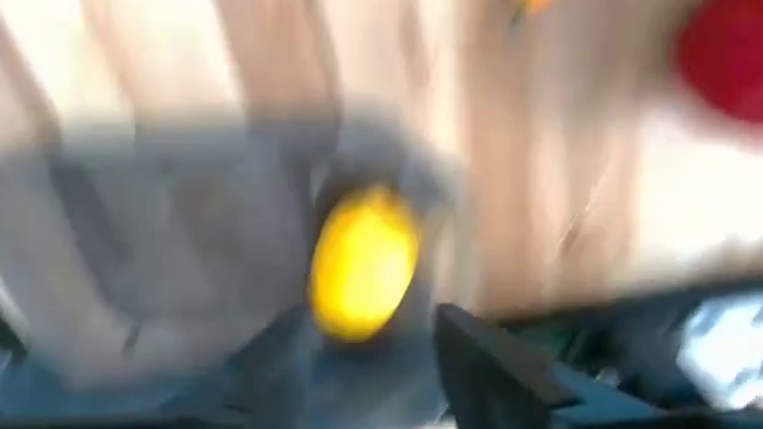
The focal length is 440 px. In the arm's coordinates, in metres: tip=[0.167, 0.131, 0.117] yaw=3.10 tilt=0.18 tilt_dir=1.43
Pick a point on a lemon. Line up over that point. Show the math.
Lemon: at (362, 279)
Going straight down, the gripper lands at: (365, 151)
Gap right in the image ≈ -0.002 m
Gap up in the image ≈ -0.036 m
Image right, in the arm's axes = (cos(yaw), sin(yaw)) = (cos(3.10), sin(3.10)) = (-0.999, 0.042)
Image up, in the arm's axes = (-sin(yaw), cos(yaw)) = (-0.042, -0.999)
Move = gap right × image right + gap up × image up = -0.002 × (-0.999, 0.042) + (-0.036) × (-0.042, -0.999) = (0.004, 0.036) m
New position = tip + move = (0.167, 0.131) + (0.004, 0.036) = (0.171, 0.167) m
Distance to move = √(0.004² + 0.036²) = 0.036 m
Lined up before the move (within 0.02 m)? 0.036 ≥ 0.02, so no
